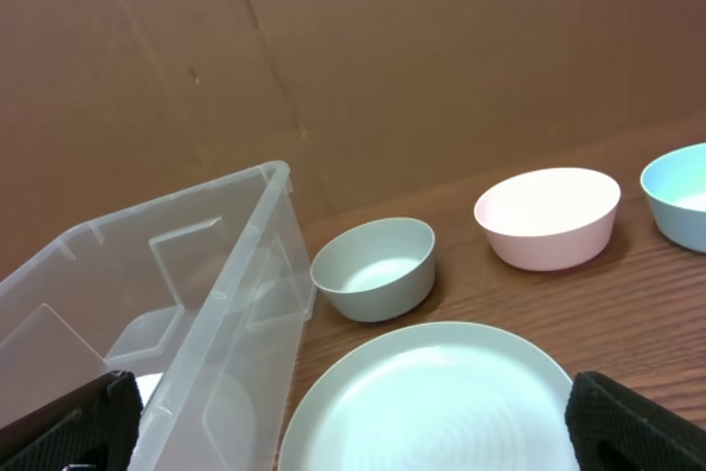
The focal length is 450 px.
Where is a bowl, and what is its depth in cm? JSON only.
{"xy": [544, 213], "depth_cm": 43.8}
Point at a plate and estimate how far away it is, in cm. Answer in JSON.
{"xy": [432, 409], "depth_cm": 30.1}
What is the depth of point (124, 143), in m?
0.606
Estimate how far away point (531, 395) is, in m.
0.284
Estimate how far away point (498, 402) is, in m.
0.288
